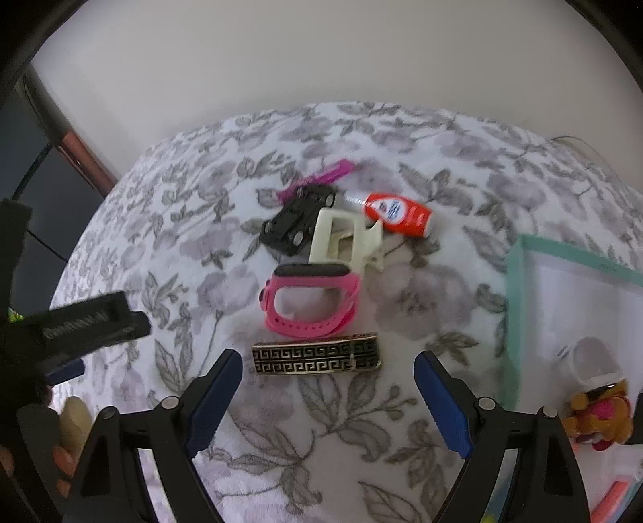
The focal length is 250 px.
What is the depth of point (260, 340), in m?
0.173
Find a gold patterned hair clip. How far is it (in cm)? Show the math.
Position in the image: (316, 359)
Opposite edges: (314, 340), (318, 374)
Span in the image = √((318 - 314)² + (374 - 340)²) = 34 px
Actual span ≈ 2.1 cm
Depth = focal length × actual span / span in the image = 250 × 2.1 / 34 = 15.4 cm
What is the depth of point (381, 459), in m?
0.120
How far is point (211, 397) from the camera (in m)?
0.080
